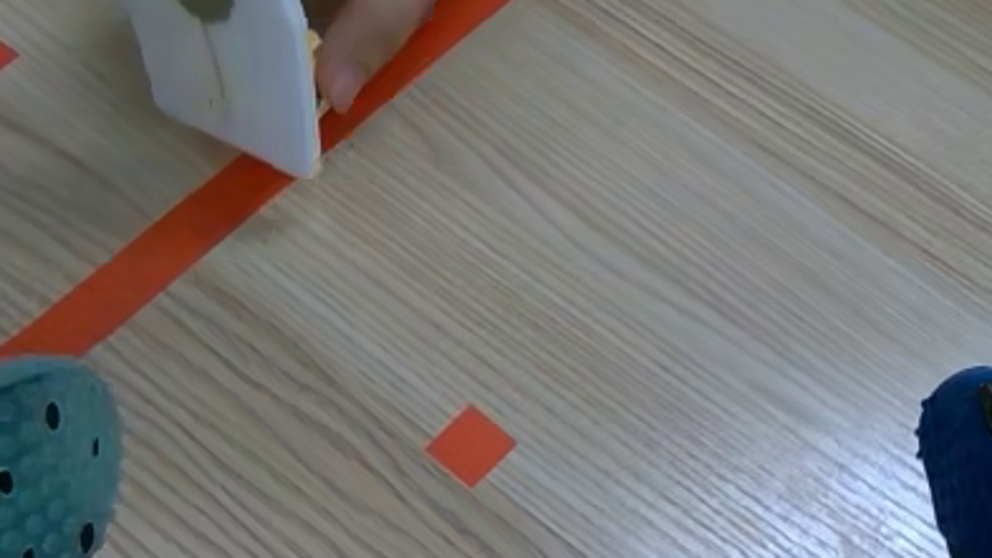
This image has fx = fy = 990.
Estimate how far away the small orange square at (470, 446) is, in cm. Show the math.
Actual size ≈ 1.9 cm
Edge pixels: (449, 468), (493, 423)
Apparent size = √((493 − 449)² + (468 − 423)²) = 63 px
Distance from the camera = focal length × actual size ÷ apparent size = 990 × 1.9 ÷ 63 = 29.9 cm
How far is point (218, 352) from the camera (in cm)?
29.9
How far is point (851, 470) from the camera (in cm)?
31.5
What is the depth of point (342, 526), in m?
0.283
